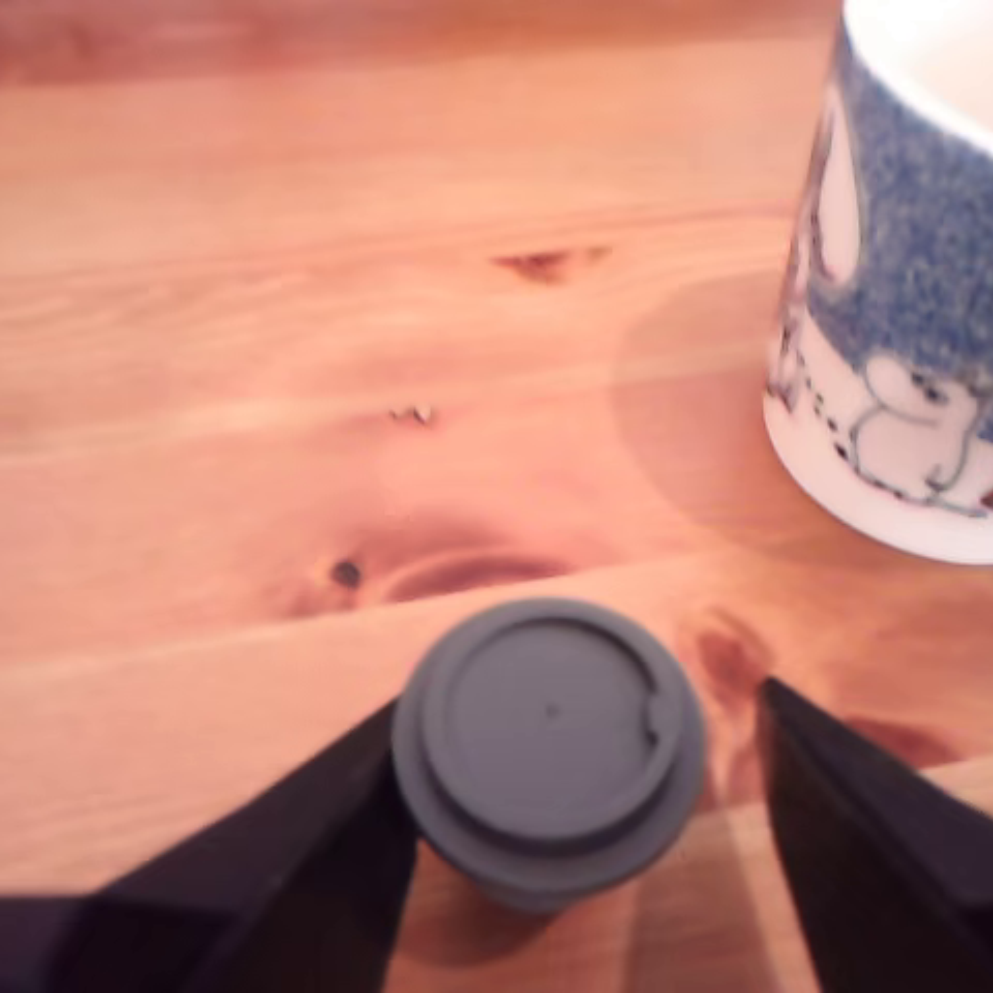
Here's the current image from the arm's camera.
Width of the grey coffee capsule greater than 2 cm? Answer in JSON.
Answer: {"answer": true}
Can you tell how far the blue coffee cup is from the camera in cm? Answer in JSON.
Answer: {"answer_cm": 12.9}
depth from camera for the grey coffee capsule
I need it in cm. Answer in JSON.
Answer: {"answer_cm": 10.3}
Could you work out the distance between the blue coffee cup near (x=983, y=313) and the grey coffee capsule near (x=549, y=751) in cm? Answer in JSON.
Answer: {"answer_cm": 8.4}
